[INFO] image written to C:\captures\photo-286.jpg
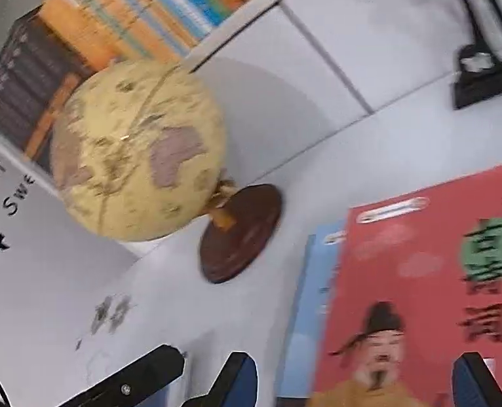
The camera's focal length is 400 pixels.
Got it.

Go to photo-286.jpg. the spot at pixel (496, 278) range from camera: 19 cm
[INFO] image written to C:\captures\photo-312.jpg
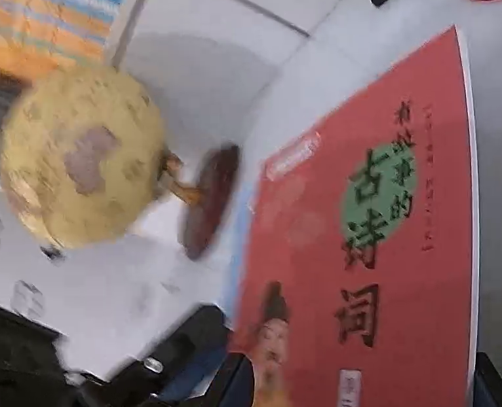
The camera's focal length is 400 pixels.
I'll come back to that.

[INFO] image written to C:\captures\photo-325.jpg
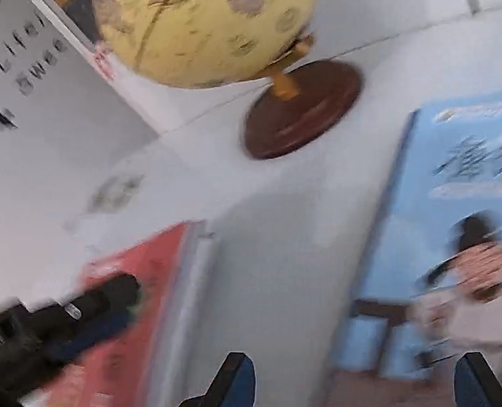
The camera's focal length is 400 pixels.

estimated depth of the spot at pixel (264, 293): 26 cm
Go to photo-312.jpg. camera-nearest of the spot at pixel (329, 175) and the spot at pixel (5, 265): the spot at pixel (329, 175)
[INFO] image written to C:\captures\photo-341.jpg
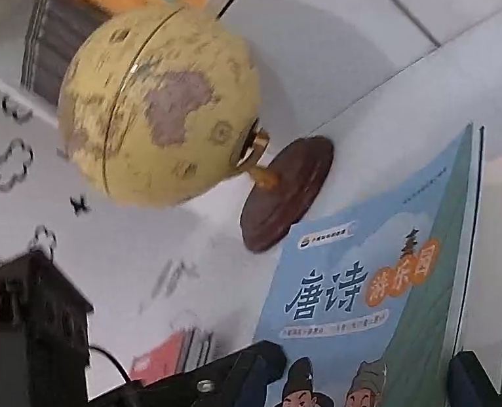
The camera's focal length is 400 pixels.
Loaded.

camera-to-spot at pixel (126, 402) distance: 13 cm
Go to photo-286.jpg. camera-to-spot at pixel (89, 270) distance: 179 cm
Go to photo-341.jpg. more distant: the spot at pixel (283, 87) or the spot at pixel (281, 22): the spot at pixel (283, 87)
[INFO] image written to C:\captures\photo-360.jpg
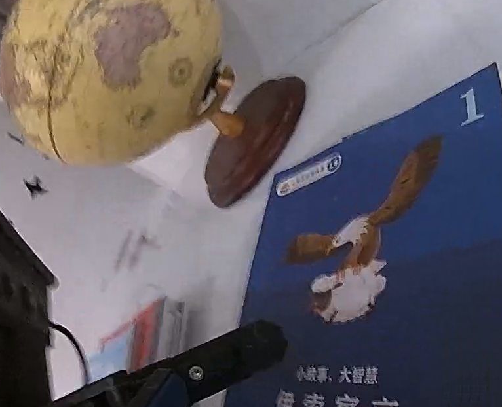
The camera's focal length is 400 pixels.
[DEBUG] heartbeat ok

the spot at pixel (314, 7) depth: 35 cm
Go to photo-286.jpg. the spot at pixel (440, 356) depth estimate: 19 cm
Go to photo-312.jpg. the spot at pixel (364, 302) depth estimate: 14 cm
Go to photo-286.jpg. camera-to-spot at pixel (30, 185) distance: 175 cm
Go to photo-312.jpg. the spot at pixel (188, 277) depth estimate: 47 cm
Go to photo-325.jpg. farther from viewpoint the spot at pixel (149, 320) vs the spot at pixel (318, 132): the spot at pixel (318, 132)
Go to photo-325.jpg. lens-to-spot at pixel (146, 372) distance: 23 cm
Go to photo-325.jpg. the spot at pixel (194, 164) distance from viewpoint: 48 cm
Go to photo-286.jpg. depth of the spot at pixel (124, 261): 197 cm
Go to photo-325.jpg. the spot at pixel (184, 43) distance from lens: 27 cm
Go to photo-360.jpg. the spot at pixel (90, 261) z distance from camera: 164 cm
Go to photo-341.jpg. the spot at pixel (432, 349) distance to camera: 12 cm
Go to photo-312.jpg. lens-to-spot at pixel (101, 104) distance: 34 cm
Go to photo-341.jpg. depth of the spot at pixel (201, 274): 54 cm
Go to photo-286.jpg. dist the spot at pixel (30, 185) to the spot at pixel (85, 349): 132 cm
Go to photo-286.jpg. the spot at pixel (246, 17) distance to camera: 41 cm
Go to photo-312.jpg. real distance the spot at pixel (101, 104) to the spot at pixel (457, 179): 32 cm
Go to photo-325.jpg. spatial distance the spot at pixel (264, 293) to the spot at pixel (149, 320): 8 cm
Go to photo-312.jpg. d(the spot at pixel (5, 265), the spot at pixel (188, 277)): 153 cm
